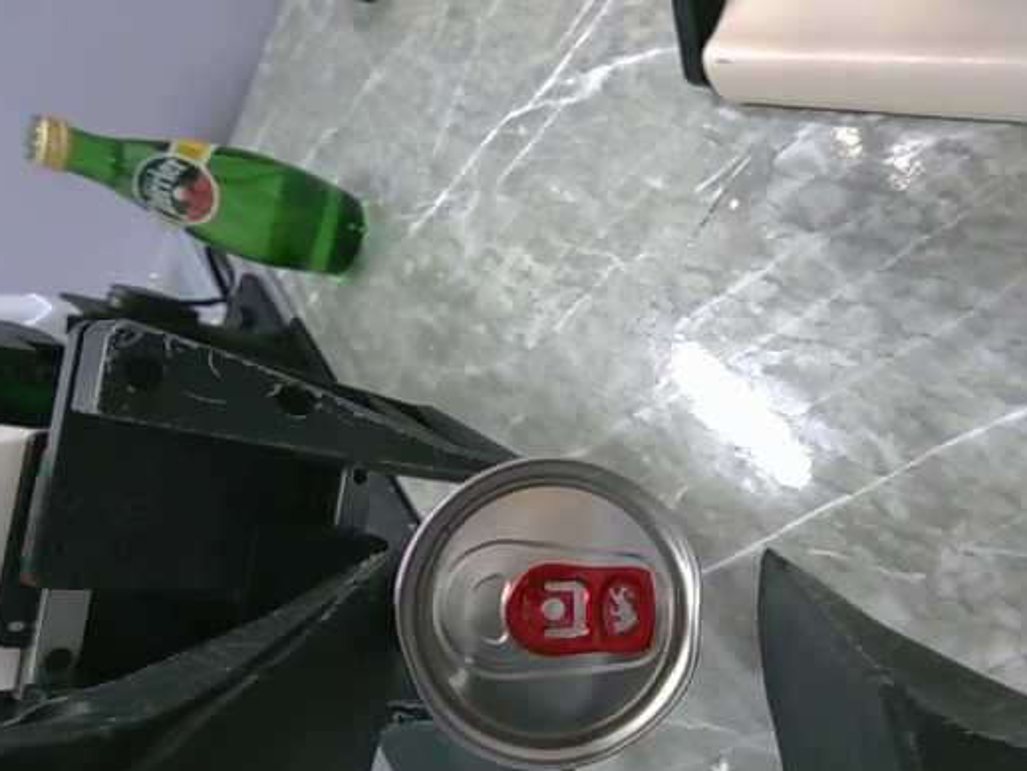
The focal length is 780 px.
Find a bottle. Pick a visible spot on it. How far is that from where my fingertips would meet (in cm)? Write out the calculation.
Where the fingertips would meet: pixel (579, 569), depth: about 14.9 cm
Bottle: pixel (245, 203), depth: about 48.2 cm
Ahead = object depth - fingertip depth = 48.2 - 14.9 = 33.3 cm
Right of the fingertips: about -21.9 cm
Down from the fingertips: about -18.6 cm
Total distance = sqrt(ahead^2 + right^2 + down^2) = sqrt(33.3^2 + (-21.9)^2 + (-18.6)^2) = 44.0 cm
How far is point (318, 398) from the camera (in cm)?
18.9
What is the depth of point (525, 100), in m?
0.437
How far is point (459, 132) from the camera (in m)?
0.475
